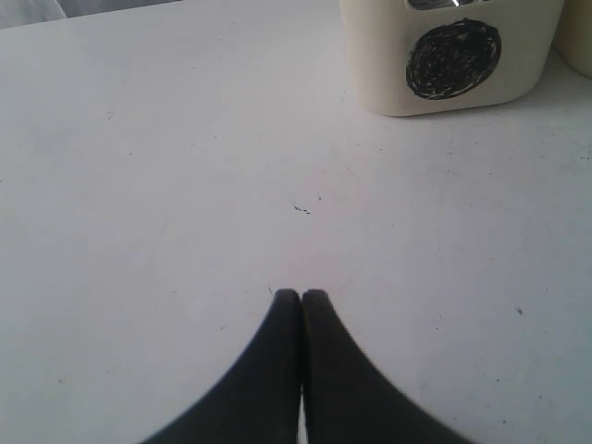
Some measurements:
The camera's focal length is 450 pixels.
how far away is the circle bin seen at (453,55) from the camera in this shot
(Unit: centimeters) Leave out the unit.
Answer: 32.6
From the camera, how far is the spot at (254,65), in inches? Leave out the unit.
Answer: 19.1
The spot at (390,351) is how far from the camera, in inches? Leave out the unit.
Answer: 9.3
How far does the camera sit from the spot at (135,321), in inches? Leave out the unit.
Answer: 10.8
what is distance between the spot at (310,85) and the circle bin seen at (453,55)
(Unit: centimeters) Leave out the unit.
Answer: 14.9
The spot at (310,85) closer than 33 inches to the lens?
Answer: yep
